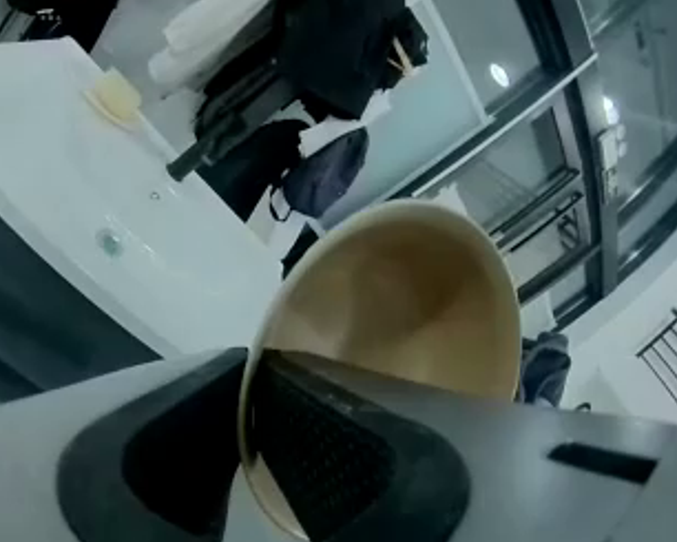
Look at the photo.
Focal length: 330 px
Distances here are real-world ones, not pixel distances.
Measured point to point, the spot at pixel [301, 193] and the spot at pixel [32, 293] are 87.6 centimeters apart.
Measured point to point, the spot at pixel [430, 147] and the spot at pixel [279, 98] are 120.1 centimeters apart.
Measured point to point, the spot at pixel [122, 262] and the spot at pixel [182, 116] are 105.3 centimeters apart.
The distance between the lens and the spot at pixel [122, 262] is 33.8 centimeters.
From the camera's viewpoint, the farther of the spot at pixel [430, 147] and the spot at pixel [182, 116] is the spot at pixel [430, 147].
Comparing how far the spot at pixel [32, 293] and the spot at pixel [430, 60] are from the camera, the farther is the spot at pixel [430, 60].
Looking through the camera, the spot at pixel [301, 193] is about 108.0 centimeters away.
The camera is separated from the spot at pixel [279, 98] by 88.4 centimeters.
